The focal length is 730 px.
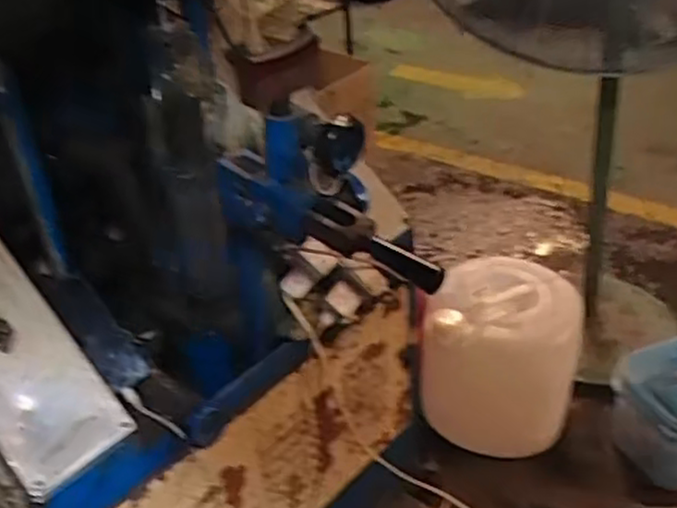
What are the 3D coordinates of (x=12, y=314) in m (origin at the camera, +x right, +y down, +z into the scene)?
(-0.362, 0.067, 0.795)

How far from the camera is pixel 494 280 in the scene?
150.3cm

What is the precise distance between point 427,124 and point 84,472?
232.0cm

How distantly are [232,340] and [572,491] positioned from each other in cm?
89.2

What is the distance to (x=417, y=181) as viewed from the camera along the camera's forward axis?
252.3 centimetres

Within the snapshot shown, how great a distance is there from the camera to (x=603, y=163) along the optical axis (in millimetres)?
2520

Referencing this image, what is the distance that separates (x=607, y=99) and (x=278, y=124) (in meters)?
1.815

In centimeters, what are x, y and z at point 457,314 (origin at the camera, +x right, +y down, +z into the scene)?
(23.7, 12.0, 146.9)

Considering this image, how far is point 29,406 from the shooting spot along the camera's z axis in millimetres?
770

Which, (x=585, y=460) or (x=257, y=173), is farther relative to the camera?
(x=585, y=460)

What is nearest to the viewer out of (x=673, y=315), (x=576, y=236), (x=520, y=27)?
(x=673, y=315)

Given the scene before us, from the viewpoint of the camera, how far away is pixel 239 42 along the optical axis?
1.053 metres

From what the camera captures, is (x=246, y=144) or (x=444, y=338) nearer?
(x=246, y=144)

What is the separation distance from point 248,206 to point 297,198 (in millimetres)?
51

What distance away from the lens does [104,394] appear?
80.6 centimetres

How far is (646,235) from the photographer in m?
2.213

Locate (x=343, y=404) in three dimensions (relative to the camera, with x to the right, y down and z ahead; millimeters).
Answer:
(7, 227, 1106)

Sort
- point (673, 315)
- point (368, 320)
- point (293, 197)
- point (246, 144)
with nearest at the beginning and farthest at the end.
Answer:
point (293, 197)
point (246, 144)
point (368, 320)
point (673, 315)

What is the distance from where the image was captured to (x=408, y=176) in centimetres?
253.3

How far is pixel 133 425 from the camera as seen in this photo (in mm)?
813

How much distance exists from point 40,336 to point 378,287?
44.4 cm

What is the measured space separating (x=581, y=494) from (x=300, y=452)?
2.396ft

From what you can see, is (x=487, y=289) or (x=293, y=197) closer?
(x=293, y=197)
